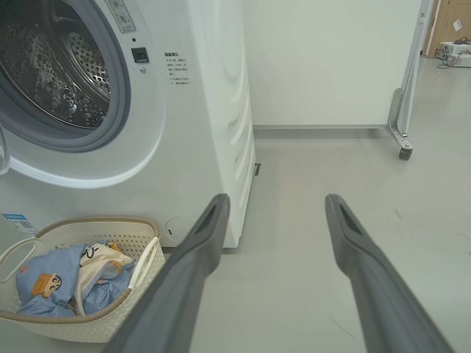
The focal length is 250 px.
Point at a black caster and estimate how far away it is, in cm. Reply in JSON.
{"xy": [405, 152], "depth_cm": 93.9}
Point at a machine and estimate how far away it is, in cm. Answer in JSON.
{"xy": [133, 100], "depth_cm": 41.5}
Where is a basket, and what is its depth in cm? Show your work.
Position in the image: (133, 232)
Edges: (71, 219), (71, 340)
Apparent size = 340 - 219 = 121 px
Actual size ≈ 25.4 cm
Distance = focal length * actual size / apparent size = 250 * 25.4 / 121 = 52.5 cm
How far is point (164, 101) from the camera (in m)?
0.394
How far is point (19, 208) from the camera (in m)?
0.561
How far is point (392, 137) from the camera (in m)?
1.016
